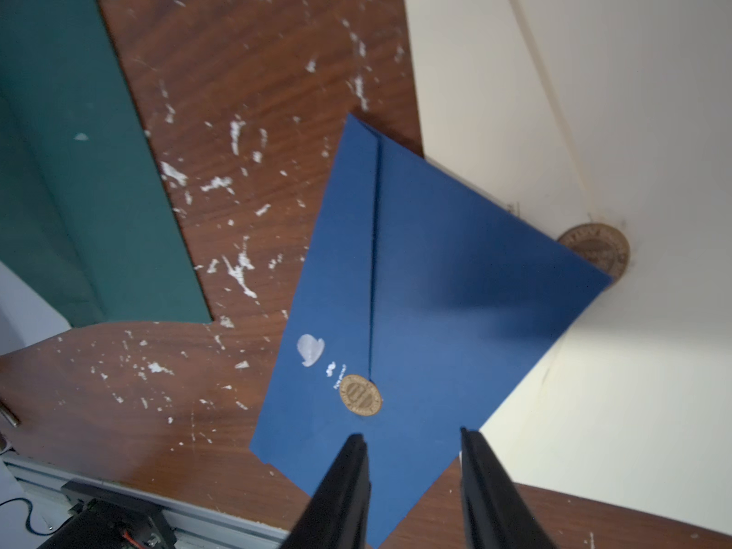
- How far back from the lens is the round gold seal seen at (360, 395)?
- It's 16.6 centimetres away.
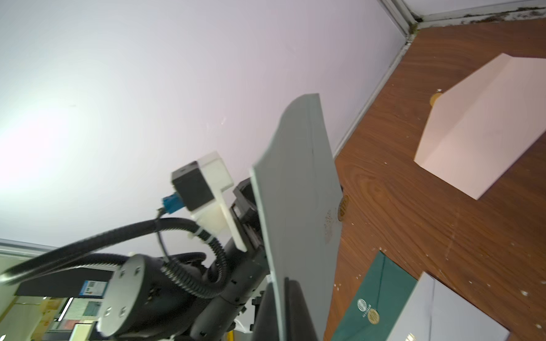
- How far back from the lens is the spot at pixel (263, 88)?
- It's 56.9 centimetres away.
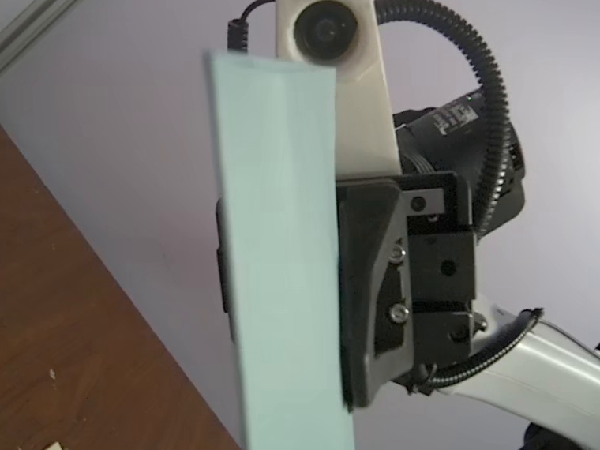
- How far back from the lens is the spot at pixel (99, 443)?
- It's 51.8 centimetres away.
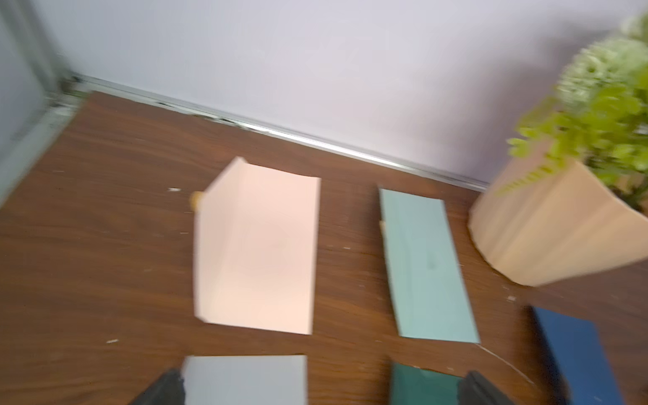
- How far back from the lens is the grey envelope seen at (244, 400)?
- It's 26.2 centimetres away.
